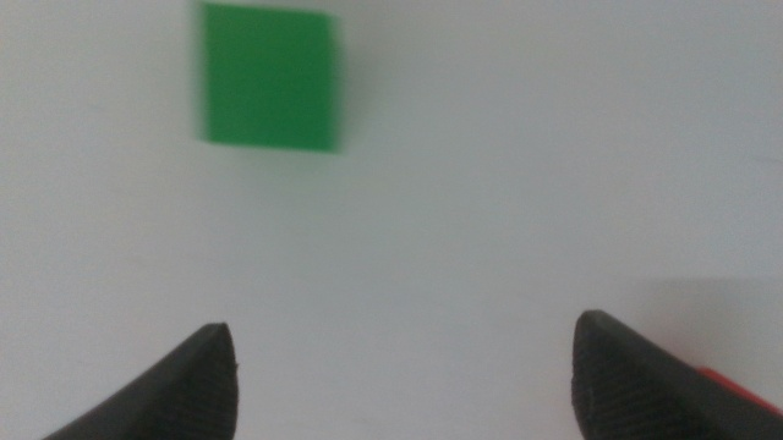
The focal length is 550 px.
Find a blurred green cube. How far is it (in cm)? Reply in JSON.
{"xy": [270, 77], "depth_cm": 20.6}
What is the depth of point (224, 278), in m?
0.26
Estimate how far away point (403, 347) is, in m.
0.27
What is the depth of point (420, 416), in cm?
27.5
